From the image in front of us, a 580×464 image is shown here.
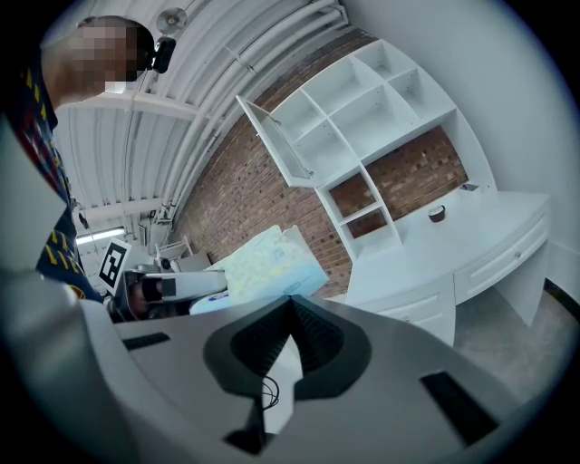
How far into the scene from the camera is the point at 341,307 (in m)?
0.084

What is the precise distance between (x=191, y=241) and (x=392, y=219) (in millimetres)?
3180

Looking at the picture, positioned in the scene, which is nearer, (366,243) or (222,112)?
(366,243)

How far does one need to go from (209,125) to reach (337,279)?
207.3 centimetres

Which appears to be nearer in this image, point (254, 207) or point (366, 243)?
point (366, 243)

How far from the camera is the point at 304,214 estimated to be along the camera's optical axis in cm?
119.7

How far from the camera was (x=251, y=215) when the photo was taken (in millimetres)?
1485

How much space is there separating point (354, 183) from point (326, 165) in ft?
0.825

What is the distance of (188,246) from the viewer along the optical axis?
91.96 inches

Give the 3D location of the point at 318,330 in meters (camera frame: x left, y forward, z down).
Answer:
(-0.018, 0.074, 0.064)

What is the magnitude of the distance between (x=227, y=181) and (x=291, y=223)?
0.989 metres

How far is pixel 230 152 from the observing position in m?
1.456

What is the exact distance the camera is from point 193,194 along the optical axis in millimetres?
2039

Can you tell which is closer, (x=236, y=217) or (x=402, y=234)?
(x=402, y=234)

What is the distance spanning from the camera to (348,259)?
3.607ft

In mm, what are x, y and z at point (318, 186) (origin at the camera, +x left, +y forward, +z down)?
(-165, 776, -252)

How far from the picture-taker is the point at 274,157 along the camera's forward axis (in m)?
0.540

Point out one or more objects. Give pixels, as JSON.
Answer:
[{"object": "pack", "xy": [268, 263]}]
